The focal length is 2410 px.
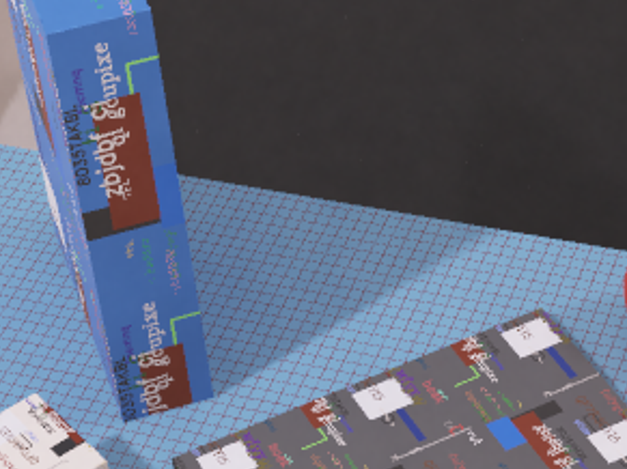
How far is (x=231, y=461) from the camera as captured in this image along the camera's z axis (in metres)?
1.391

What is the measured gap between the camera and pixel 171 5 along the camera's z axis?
6.230ft

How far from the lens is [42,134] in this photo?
1462 millimetres

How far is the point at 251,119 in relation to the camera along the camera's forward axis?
1.948 metres

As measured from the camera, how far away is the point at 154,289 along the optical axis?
4.528ft

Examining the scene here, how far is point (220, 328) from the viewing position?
1.494 m

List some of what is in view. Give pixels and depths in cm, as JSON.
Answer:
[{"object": "box", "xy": [100, 123], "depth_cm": 129.7}]
